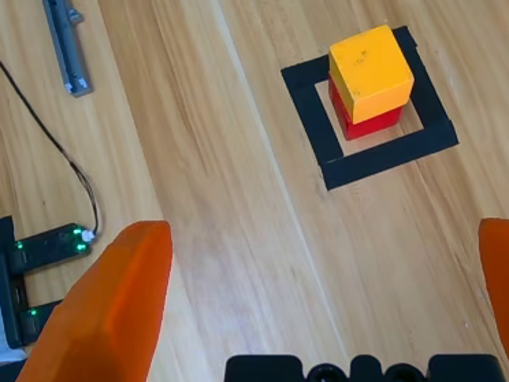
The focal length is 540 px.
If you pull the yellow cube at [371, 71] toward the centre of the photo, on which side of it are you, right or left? left
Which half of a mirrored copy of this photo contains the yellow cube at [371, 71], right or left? left
